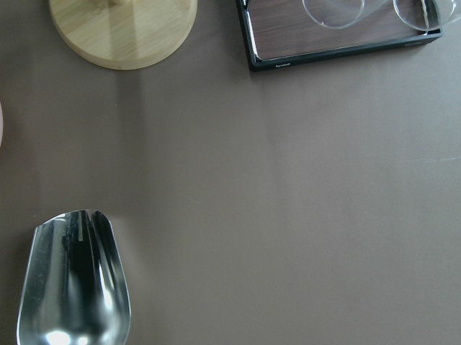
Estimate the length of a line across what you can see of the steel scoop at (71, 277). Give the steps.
Physical size ~ 8.7 cm
Endpoints: (24, 277), (124, 277)
Size in pixels = 124 - 24 = 100 px
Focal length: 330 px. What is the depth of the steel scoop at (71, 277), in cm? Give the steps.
Distance from the camera = focal length * physical size / size in pixels = 330 * 8.7 / 100 = 28.7 cm
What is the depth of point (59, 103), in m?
0.337
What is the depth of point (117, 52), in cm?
33.5
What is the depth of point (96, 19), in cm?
33.5
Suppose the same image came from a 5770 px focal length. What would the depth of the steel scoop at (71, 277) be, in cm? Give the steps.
Distance from the camera = focal length * physical size / size in pixels = 5770 * 8.7 / 100 = 502.0 cm
